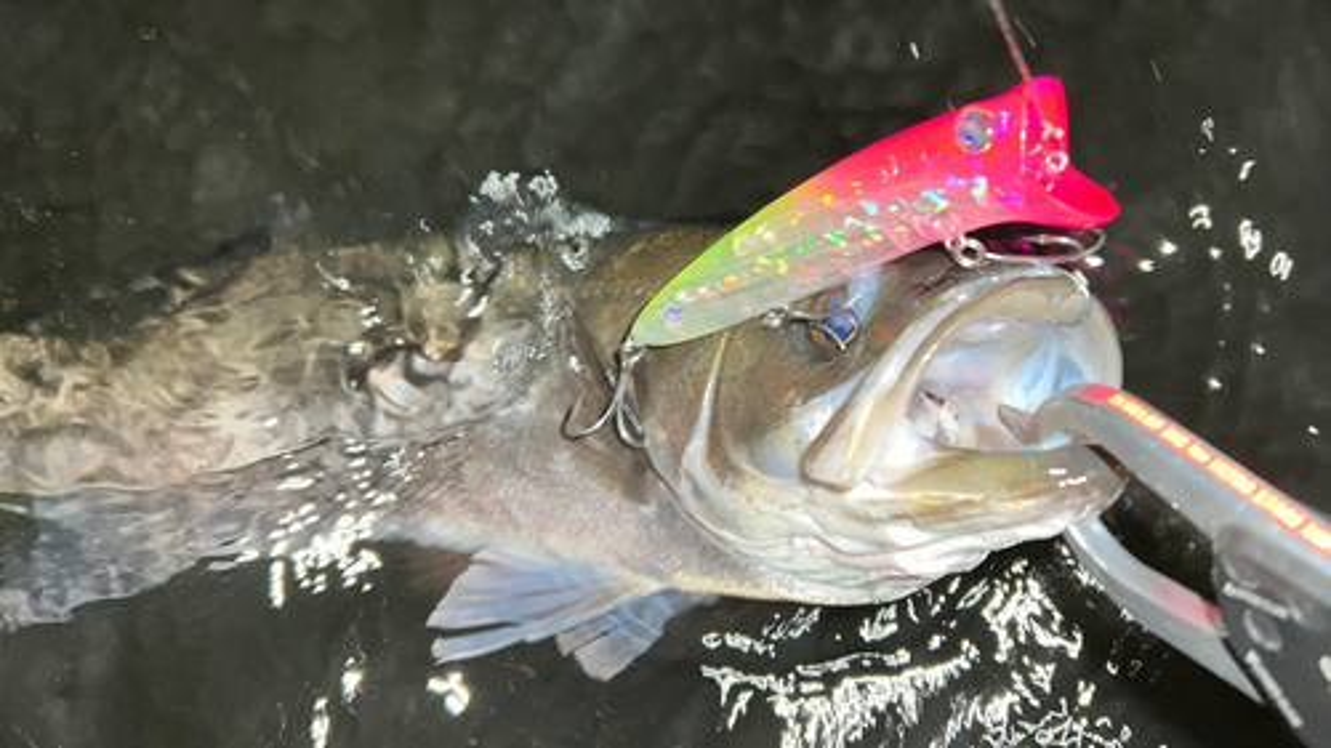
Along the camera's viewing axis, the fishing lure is 11.4 inches out.
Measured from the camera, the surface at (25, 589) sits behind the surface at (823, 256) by 3.8 inches.
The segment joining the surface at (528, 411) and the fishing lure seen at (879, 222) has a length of 5.5 inches.
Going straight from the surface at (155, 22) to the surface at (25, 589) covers 7.2 inches.
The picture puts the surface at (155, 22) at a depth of 16.1 inches.
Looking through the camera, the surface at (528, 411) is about 15.1 inches away.
